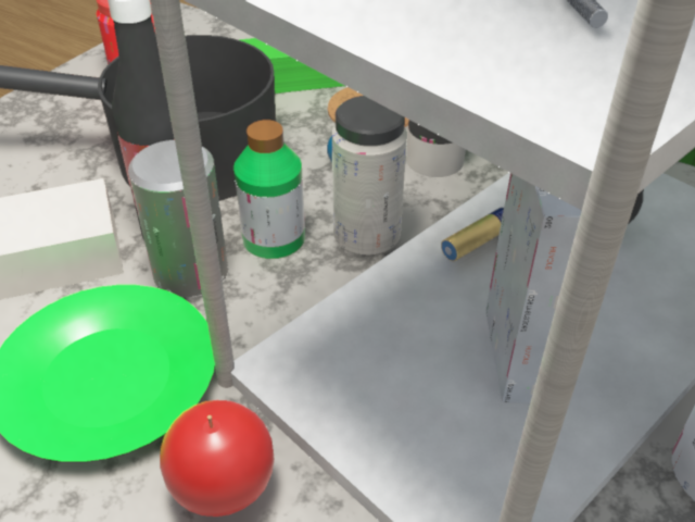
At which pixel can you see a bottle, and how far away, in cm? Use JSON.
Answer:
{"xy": [269, 194], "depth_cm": 64.9}

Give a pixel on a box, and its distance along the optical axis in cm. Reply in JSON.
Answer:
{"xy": [42, 240], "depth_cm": 64.2}

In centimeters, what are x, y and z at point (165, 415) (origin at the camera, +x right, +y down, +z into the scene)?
(-13.1, 11.2, 55.6)

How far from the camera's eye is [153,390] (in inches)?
23.03

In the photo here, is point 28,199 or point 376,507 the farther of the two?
point 28,199

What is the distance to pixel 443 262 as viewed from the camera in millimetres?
672

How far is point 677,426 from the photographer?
1.865ft

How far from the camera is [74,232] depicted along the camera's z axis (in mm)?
650

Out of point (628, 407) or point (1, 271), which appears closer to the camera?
point (628, 407)

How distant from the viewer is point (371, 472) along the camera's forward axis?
521 mm

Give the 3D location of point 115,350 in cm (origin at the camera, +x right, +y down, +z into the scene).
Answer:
(-18.5, 7.1, 61.4)

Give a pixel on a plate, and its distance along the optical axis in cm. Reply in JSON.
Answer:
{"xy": [99, 372], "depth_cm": 59.8}

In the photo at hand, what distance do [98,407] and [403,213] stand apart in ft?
1.09

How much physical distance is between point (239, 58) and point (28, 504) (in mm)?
490

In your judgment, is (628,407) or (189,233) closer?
(628,407)

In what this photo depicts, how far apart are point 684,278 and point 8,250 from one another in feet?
1.85

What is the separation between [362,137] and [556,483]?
29.2 cm

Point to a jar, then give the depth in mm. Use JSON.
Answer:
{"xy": [367, 175], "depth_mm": 635}

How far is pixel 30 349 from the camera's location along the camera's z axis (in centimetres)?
60.5

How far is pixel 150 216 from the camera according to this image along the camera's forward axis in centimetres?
60.1

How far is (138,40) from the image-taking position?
58.3 cm
